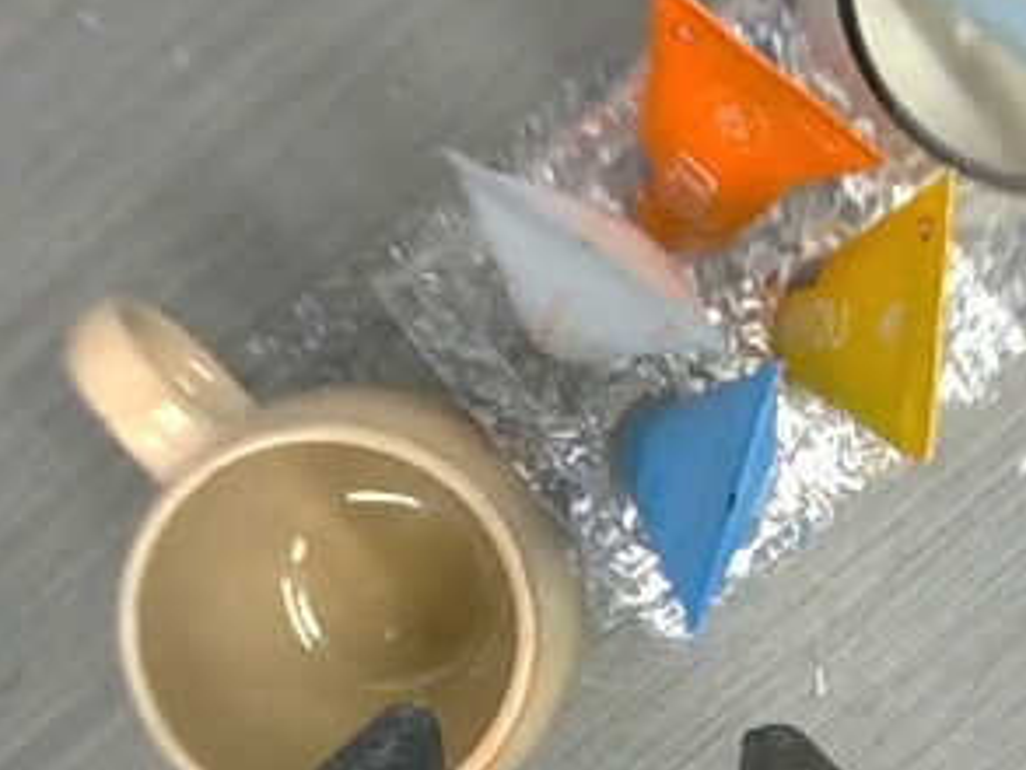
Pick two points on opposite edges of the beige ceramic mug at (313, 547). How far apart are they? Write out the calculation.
True span ≈ 8.6 cm
Edge pixels: (125, 582), (538, 506)
Span in the image = √((538 − 125)² + (582 − 506)²) = 420 px
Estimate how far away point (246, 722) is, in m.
0.342
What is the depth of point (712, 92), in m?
0.253
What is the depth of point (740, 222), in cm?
29.4
